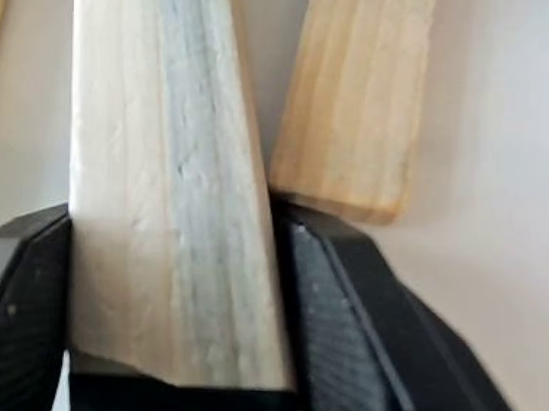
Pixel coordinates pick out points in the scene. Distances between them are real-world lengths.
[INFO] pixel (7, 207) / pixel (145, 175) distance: 42 millimeters.
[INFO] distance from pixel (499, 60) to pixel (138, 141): 82 millimeters.
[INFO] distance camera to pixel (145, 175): 84 millimeters.
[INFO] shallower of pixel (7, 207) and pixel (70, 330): Pixel (70, 330).
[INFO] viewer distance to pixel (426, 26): 99 millimeters.
